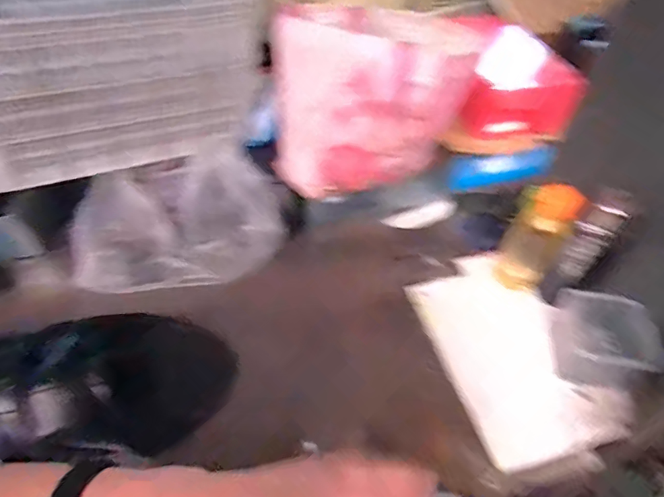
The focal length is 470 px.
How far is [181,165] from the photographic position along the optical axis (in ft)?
3.14

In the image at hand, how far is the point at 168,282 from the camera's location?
84.0 centimetres

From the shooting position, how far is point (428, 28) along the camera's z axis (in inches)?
32.07

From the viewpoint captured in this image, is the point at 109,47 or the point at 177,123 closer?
the point at 109,47

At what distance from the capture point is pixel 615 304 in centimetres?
72.8

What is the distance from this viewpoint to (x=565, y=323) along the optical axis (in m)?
0.77

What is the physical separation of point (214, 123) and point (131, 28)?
0.749 feet

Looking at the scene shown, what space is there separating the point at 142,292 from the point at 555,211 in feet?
2.26

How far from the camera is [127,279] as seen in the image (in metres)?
0.85

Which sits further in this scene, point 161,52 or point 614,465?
point 161,52

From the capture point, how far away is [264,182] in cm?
90.4

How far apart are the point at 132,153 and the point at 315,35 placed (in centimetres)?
41.9

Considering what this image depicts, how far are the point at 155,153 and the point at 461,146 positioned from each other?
1.946ft

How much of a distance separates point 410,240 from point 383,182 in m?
0.12

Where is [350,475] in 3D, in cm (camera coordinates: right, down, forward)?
(1.3, 15.8, 33.0)

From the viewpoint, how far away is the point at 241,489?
13.17 inches

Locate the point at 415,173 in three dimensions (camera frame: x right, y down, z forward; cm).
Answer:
(16.0, -14.4, 91.1)

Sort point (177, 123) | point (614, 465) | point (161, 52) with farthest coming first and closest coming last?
point (177, 123), point (161, 52), point (614, 465)

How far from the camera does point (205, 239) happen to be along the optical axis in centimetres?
89.9

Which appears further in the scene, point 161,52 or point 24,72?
point 161,52

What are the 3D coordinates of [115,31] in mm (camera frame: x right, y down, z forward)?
(-338, -340, 742)

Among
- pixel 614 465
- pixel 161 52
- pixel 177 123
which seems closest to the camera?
pixel 614 465

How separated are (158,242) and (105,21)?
0.38 meters
